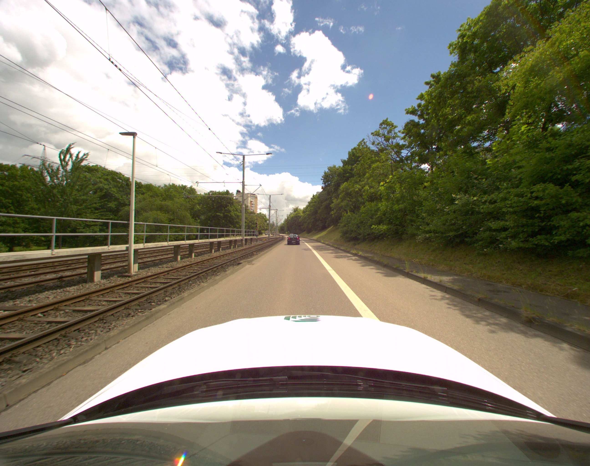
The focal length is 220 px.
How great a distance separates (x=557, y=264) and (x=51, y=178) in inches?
1414

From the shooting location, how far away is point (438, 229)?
9017 mm

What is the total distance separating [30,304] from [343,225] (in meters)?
23.6

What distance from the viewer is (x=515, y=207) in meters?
6.20

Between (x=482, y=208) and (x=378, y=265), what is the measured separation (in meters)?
4.47

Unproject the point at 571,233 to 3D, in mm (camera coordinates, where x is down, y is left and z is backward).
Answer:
(43, -6207, -5031)

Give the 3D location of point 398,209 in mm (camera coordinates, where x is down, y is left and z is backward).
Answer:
(-1389, -6386, -14181)

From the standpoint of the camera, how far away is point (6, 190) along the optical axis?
34638 mm

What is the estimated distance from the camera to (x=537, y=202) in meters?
5.06

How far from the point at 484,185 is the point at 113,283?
13034mm

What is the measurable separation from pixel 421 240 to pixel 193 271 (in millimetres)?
11055

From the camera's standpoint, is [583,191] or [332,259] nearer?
[583,191]

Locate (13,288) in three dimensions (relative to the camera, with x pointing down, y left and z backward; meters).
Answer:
(1.57, 7.98, -6.17)

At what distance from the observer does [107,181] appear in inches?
1797

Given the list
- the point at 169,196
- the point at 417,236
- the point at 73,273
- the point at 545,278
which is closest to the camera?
the point at 545,278

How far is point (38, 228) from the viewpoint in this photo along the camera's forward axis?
122 feet

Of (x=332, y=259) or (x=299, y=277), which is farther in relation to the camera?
(x=332, y=259)

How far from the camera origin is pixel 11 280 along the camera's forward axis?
23.9 ft

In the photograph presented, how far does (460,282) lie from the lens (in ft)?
19.4

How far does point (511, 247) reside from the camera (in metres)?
6.83

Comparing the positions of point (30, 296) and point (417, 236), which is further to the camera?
point (417, 236)

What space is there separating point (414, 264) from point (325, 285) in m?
4.83

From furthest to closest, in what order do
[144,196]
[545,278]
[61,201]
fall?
[144,196] → [61,201] → [545,278]
